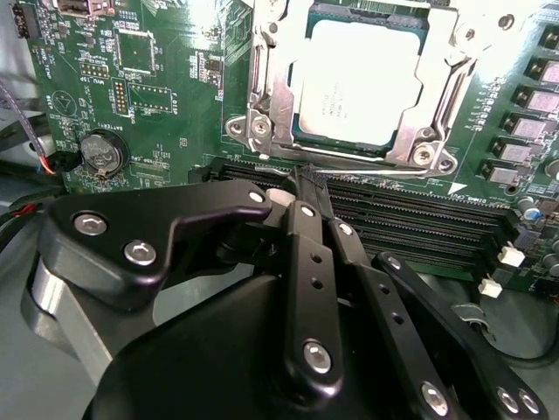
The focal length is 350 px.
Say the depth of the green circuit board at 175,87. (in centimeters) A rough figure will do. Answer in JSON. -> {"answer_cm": 15}
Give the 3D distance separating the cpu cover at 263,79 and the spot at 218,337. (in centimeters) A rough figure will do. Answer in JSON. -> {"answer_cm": 10}
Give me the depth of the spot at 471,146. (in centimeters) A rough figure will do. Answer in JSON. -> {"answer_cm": 15}
